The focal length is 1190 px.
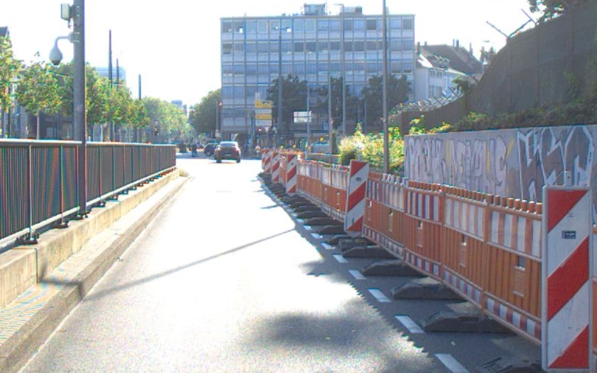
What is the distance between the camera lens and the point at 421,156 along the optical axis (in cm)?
2970

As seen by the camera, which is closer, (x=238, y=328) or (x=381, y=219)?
(x=238, y=328)

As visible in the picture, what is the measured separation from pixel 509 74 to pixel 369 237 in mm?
10481

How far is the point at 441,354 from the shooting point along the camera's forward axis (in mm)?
8852

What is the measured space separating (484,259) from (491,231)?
1.14ft

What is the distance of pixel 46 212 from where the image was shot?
43.3ft

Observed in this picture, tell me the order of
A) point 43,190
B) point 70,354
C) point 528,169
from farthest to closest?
point 528,169 → point 43,190 → point 70,354

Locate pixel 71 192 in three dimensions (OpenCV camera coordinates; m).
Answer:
(-2.95, 0.08, 15.37)

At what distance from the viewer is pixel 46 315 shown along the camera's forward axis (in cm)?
930

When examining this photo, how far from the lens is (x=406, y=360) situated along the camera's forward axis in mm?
8595

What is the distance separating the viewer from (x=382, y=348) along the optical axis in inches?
359

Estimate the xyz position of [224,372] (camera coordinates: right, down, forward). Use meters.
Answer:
(-0.50, 1.20, 8.08)

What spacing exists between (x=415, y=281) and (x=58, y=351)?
4991mm

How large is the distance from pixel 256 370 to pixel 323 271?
6.36 m

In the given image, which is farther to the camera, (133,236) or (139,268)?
(133,236)

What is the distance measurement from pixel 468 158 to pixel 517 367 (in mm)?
16618

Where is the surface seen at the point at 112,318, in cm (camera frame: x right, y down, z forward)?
(-162, 109, 1031)

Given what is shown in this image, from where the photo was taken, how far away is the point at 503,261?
32.8 ft

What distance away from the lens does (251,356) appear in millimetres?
8650

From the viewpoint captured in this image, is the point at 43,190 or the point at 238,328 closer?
the point at 238,328

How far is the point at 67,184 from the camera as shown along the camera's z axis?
15129 millimetres

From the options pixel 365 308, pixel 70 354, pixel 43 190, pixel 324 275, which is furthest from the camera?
pixel 324 275

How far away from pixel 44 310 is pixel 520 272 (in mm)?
3804
